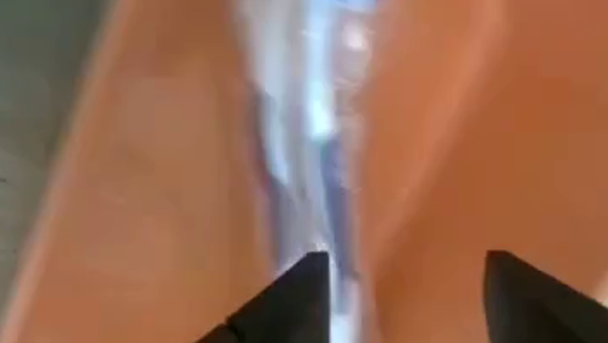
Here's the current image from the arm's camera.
[request] What's the range from the camera to the whitish blue-bristled toothbrush at pixel (322, 116)?
[reply] 13.4 cm
[request] Using depth, how far is the whitish blue-bristled toothbrush at pixel (322, 116) from pixel (521, 280)?
[reply] 6.3 cm
[request] How long would a straight line from pixel (136, 16) to pixel (412, 297) be?
[reply] 11.5 cm
